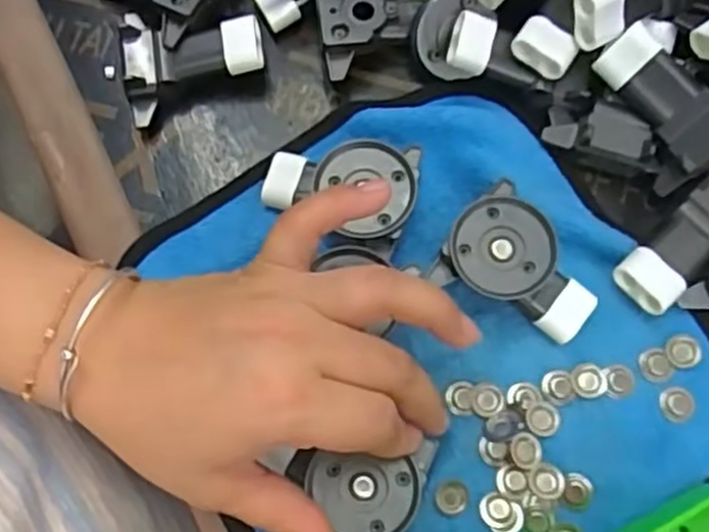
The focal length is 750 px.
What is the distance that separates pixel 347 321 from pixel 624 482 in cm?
13.7

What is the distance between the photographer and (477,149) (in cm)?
33.4

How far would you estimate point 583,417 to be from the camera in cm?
31.2

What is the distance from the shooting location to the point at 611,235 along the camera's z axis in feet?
1.07

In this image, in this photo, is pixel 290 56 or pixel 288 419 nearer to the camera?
pixel 288 419

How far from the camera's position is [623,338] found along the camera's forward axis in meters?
0.32

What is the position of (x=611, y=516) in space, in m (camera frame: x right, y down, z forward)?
(0.101, 0.098, 0.297)

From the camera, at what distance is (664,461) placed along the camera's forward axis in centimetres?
30.6

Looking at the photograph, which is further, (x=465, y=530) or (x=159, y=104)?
(x=159, y=104)

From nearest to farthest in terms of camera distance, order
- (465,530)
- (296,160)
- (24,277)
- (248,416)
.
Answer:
(248,416) → (24,277) → (465,530) → (296,160)

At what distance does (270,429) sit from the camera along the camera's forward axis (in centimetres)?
23.3

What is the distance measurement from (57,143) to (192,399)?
0.560 ft

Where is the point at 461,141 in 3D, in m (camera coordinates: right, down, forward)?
(0.047, -0.055, 0.336)

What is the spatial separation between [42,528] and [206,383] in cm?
12.0

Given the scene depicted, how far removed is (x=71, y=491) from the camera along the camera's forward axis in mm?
311

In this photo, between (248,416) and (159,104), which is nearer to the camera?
(248,416)

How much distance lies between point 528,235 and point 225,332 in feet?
0.44

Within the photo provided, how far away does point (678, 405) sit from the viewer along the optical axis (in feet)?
1.03

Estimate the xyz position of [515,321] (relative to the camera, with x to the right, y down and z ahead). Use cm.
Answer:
(6.9, 2.4, 32.4)

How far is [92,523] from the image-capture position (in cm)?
30.7

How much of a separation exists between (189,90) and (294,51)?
0.177ft

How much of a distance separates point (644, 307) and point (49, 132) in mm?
273

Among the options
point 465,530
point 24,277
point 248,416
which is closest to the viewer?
point 248,416
